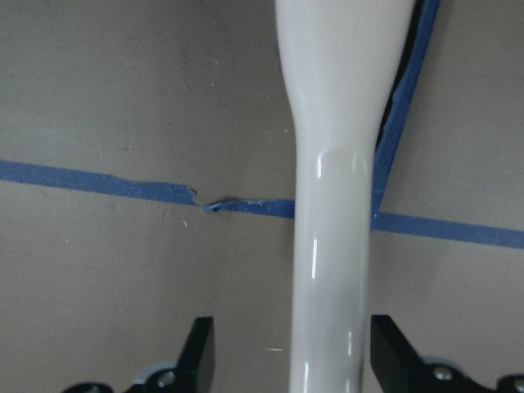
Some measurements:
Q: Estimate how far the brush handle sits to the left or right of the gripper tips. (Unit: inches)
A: 0.4 inches right
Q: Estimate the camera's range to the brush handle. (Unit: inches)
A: 4.0 inches
